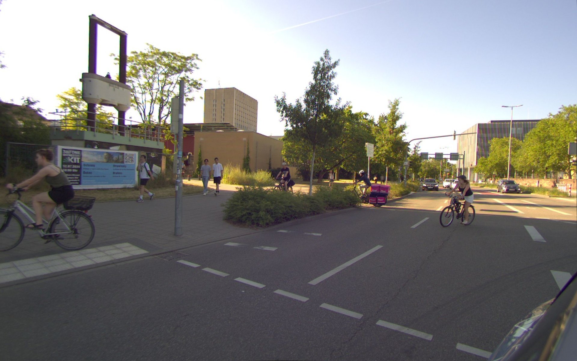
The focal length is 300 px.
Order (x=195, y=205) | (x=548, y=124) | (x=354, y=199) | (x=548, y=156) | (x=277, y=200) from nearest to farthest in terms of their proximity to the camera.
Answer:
(x=277, y=200)
(x=195, y=205)
(x=354, y=199)
(x=548, y=156)
(x=548, y=124)

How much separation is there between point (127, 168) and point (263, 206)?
9.52 metres

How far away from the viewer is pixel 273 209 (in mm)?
8563

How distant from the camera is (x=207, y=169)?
15.3 m

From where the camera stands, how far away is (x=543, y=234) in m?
7.96

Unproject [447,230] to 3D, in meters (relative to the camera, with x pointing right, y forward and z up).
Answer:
(4.56, 8.38, -1.44)

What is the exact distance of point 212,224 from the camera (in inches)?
324

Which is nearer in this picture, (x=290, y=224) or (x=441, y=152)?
(x=290, y=224)

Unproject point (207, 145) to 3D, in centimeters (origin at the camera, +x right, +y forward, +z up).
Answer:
(-977, 3793, 386)

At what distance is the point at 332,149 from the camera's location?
30073 mm

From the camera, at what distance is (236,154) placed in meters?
36.6

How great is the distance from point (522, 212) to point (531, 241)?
791cm

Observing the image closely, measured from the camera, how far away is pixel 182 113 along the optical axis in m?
7.33

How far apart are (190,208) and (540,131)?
84.5 m

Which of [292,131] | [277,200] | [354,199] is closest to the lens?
[277,200]

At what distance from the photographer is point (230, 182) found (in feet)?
83.0

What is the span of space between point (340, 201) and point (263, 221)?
5.21 meters

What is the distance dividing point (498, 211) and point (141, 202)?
1524cm

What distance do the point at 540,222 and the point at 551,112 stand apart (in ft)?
275

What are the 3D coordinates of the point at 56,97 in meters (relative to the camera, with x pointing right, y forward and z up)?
(-28.91, 37.84, 9.69)

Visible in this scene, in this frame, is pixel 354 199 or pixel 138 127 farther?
pixel 138 127

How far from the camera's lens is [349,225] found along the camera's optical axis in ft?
29.4

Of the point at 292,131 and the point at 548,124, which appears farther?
the point at 548,124
